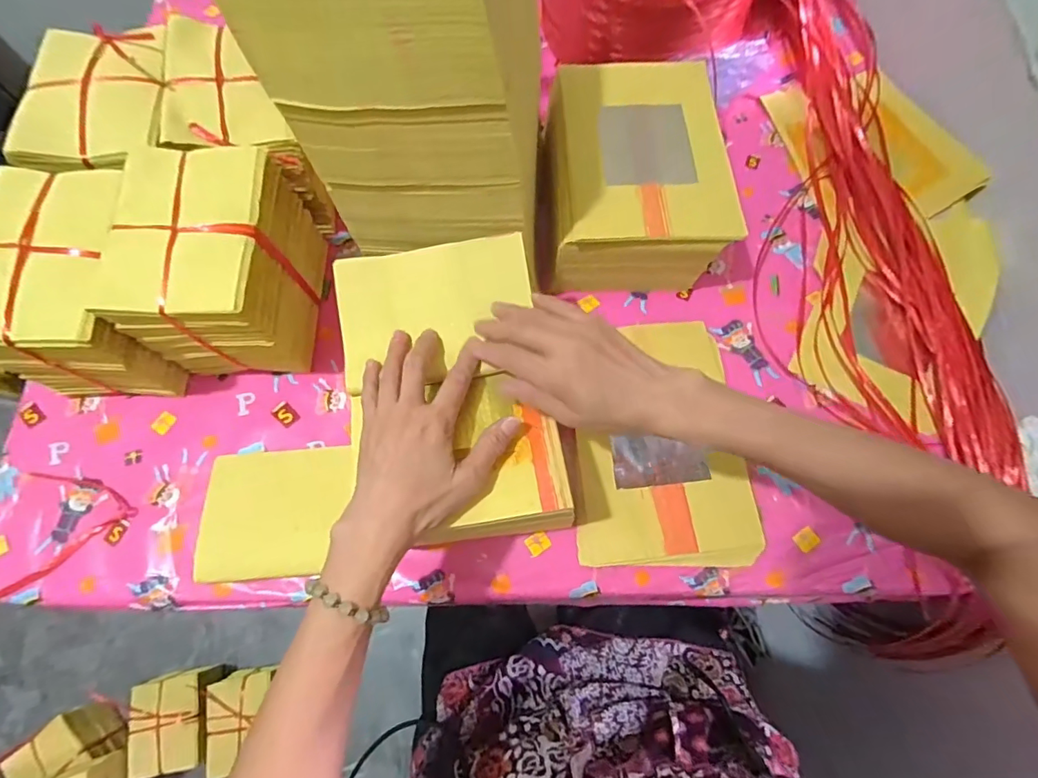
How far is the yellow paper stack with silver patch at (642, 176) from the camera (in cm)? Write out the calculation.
Opposite edges: (642, 63), (642, 292)
Actual span ~ 25.2 cm
Span in the image = 292 - 63 = 229 px
Focal length ~ 490 px
Depth = focal length * actual span / span in the image = 490 * 25.2 / 229 = 53.9 cm
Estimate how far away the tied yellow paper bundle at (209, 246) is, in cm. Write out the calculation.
Opposite edges: (100, 261), (327, 260)
Actual span ~ 21.6 cm
Span in the image = sqrt((327 - 100)**2 + (261 - 260)**2) = 227 px
Depth = focal length * actual span / span in the image = 490 * 21.6 / 227 = 46.6 cm
